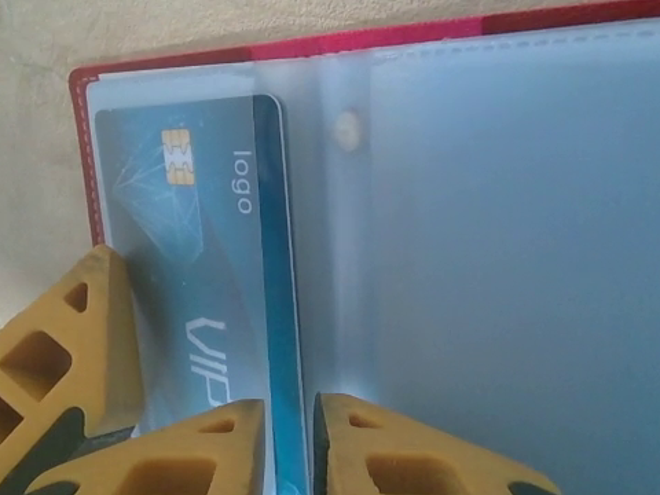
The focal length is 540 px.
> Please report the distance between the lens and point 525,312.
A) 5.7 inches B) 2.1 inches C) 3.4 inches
C)
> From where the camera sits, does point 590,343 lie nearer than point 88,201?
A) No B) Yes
B)
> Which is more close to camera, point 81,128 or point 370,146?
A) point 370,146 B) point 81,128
A)
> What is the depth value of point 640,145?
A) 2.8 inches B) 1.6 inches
A)
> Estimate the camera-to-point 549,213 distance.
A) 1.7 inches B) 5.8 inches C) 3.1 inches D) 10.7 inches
C)
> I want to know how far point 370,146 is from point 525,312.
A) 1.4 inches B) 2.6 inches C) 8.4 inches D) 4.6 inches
A)
